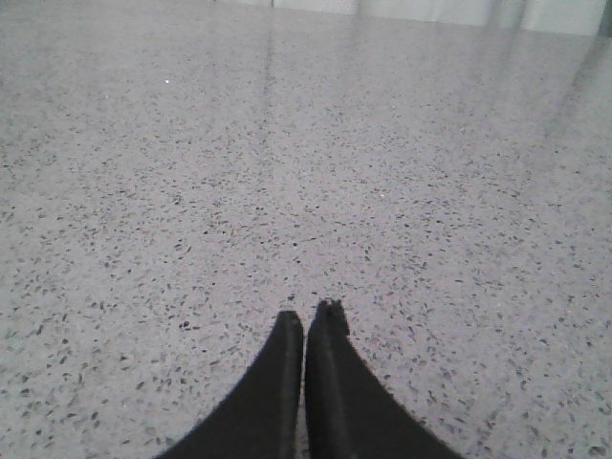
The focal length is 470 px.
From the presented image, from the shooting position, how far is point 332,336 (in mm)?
97

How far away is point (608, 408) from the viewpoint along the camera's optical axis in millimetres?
154

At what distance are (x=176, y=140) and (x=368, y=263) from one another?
14.9 cm

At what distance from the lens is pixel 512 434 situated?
14.5 centimetres

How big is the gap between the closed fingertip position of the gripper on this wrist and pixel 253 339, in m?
0.055

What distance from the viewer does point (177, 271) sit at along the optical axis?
0.193 metres

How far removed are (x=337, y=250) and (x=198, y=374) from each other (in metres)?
0.083

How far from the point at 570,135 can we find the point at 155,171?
0.904ft

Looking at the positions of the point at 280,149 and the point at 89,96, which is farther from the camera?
the point at 89,96

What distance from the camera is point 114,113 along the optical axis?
1.023ft

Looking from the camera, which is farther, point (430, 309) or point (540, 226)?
point (540, 226)

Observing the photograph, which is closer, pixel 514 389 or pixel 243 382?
pixel 243 382

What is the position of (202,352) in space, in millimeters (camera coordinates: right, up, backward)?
(-36, -48, -162)

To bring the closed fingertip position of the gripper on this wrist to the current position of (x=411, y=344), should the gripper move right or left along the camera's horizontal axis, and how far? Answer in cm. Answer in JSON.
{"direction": "right", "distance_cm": 3.8}

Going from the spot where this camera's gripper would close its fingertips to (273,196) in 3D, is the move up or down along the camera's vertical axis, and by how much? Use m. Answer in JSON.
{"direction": "up", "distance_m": 0.040}

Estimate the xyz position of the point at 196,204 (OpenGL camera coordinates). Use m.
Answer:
(-0.054, 0.003, -0.233)

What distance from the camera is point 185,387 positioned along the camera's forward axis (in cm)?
15.1

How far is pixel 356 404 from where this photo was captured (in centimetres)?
7.5

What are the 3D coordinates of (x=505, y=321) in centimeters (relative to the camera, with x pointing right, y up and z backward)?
(7.6, -4.3, -18.2)

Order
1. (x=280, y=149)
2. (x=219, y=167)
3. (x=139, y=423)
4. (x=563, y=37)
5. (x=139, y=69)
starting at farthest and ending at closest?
1. (x=563, y=37)
2. (x=139, y=69)
3. (x=280, y=149)
4. (x=219, y=167)
5. (x=139, y=423)

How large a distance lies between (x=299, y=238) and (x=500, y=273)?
0.089 metres

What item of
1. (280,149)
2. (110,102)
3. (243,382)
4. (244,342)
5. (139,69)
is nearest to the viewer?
(243,382)

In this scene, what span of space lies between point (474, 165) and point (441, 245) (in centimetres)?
8.7

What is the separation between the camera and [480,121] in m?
0.339

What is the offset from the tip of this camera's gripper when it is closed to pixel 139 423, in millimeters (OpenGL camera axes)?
(-49, -30, -24)

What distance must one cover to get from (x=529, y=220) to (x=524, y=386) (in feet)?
0.344

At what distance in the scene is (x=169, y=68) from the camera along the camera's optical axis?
0.389 meters
